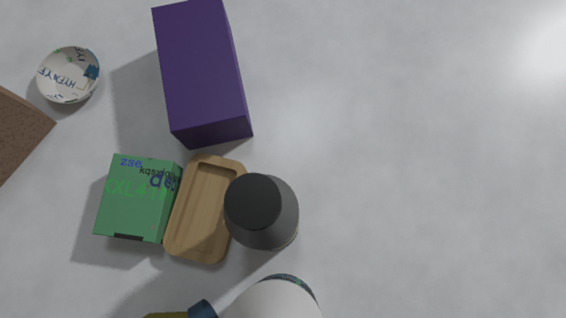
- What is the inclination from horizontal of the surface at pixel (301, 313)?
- Approx. 61°.
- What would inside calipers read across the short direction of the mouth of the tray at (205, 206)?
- Approx. 0.04 meters.
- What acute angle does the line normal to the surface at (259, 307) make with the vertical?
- Approx. 60°.
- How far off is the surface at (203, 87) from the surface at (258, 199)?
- Approx. 0.16 meters.
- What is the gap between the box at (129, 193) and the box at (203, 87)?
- Approx. 0.02 meters.
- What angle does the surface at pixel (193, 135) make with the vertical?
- Approx. 0°.
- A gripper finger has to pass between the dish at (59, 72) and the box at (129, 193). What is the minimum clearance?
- Approx. 0.07 meters.
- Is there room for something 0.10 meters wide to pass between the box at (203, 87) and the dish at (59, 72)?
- No.
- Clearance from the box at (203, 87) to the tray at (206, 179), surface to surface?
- Approx. 0.01 meters.
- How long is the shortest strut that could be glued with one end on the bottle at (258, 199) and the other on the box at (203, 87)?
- Approx. 0.06 meters.
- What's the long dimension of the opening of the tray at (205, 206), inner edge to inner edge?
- Approx. 0.08 meters.
